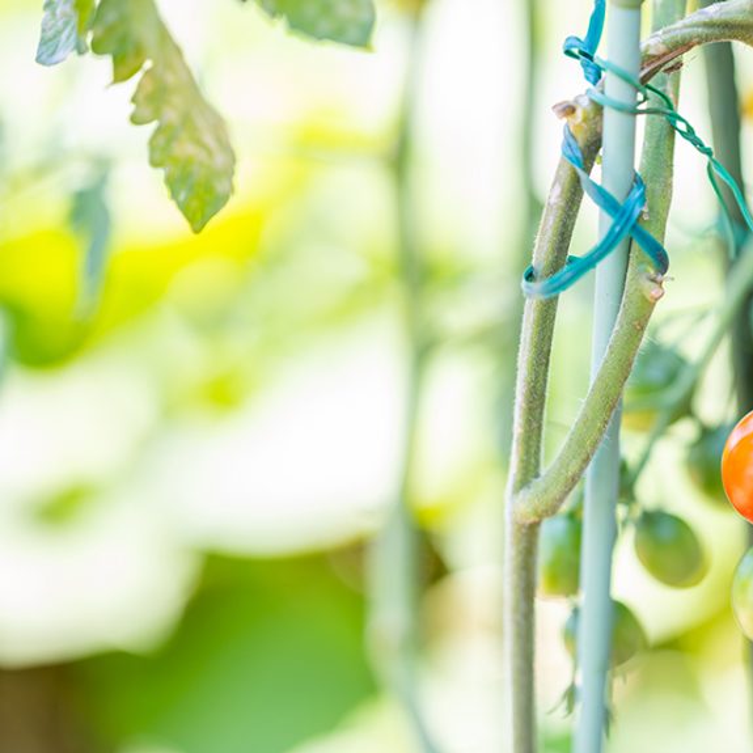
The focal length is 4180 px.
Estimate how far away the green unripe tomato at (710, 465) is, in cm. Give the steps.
Edges: (724, 424), (720, 505)
Actual size ≈ 2.2 cm
Apparent size = √((724 − 720)² + (505 − 424)²) = 81 px
Distance = focal length × actual size ÷ apparent size = 4180 × 2.2 ÷ 81 = 113.5 cm
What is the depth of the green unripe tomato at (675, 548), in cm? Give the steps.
Edges: (669, 512), (669, 587)
Actual size ≈ 2.0 cm
Apparent size = 587 − 512 = 75 px
Distance = focal length × actual size ÷ apparent size = 4180 × 2.0 ÷ 75 = 111.5 cm
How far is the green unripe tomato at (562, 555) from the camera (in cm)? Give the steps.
Edges: (562, 514), (558, 598)
Actual size ≈ 2.2 cm
Apparent size = √((562 − 558)² + (598 − 514)²) = 84 px
Distance = focal length × actual size ÷ apparent size = 4180 × 2.2 ÷ 84 = 109.5 cm
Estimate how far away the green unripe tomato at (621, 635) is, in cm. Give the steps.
Edges: (562, 635), (647, 635)
Actual size ≈ 2.2 cm
Apparent size = 647 − 562 = 85 px
Distance = focal length × actual size ÷ apparent size = 4180 × 2.2 ÷ 85 = 108.2 cm
